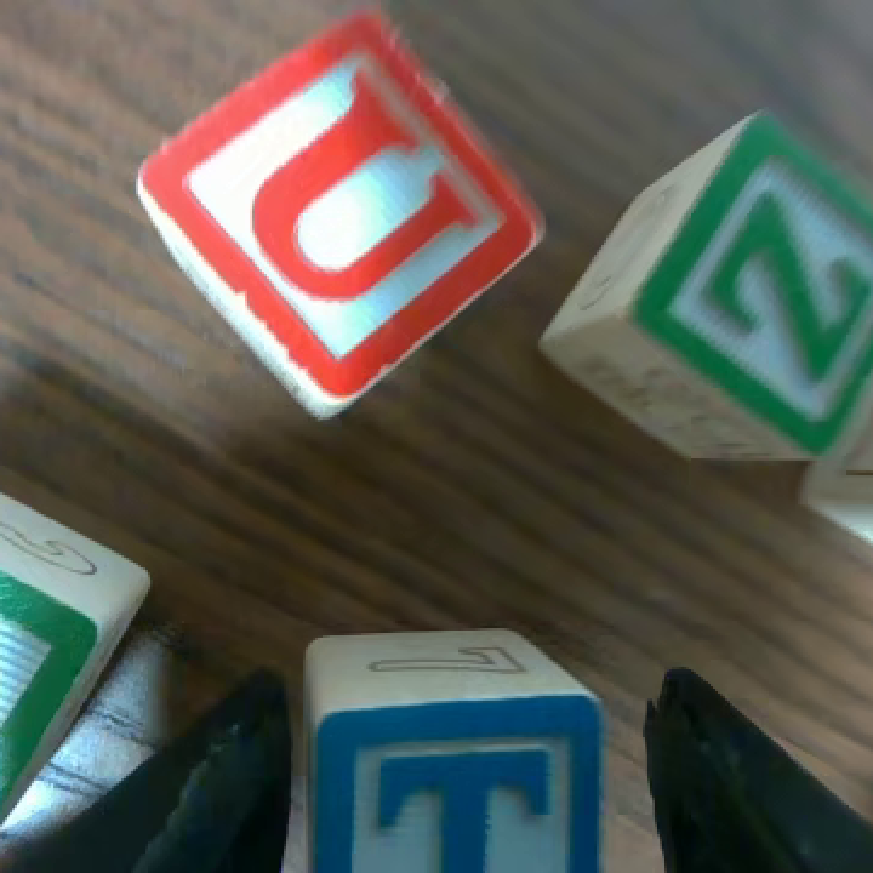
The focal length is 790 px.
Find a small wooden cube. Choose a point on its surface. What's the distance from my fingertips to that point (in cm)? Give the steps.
Where the fingertips would meet: at (456, 716), depth ≈ 9.5 cm
Small wooden cube: at (454, 726), depth ≈ 7.9 cm
Ahead = object depth - fingertip depth = 7.9 - 9.5 = -1.6 cm
Right of the fingertips ≈ 0.0 cm
Down from the fingertips ≈ -0.5 cm
Total distance = sqrt(ahead^2 + right^2 + down^2) = sqrt((-1.6)^2 + 0.0^2 + (-0.5)^2) = 1.7 cm
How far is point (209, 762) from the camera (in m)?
0.070
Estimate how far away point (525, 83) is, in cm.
11.5
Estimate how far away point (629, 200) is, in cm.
11.8
